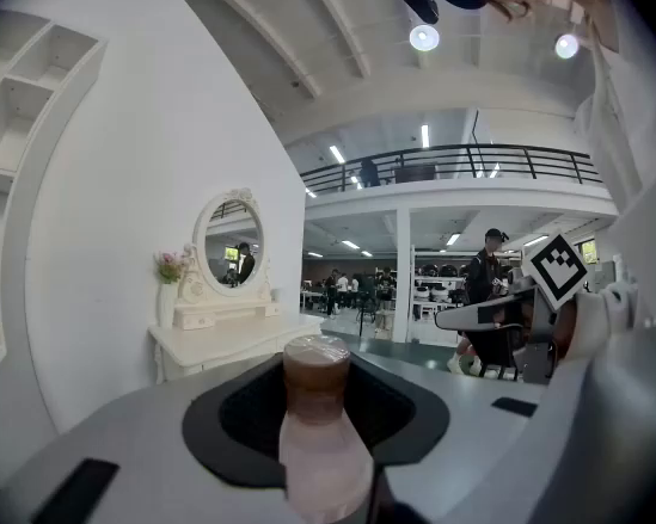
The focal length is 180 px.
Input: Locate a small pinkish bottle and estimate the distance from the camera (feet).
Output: (322, 431), 0.3ft
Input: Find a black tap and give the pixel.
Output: not in view
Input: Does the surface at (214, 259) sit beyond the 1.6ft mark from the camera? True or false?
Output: true
